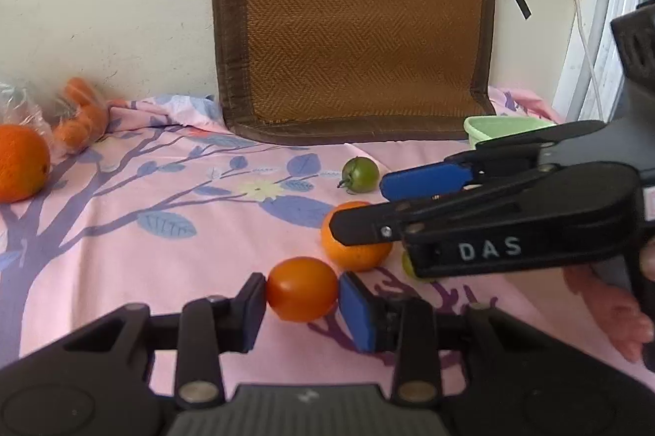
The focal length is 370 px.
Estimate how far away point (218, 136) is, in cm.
36.8
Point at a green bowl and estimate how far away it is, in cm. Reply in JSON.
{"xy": [501, 126], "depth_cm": 34.0}
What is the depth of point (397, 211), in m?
0.157
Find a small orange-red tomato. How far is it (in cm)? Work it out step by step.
Pixel: (302, 285)
Opposite edges: (302, 256), (302, 322)
Apparent span = 322 - 256 = 66 px
Real span ≈ 2.7 cm
Distance = focal length × real span / apparent span = 370 × 2.7 / 66 = 15.1 cm
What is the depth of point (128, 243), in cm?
20.5
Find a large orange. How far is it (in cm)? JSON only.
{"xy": [7, 160], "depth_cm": 20.2}
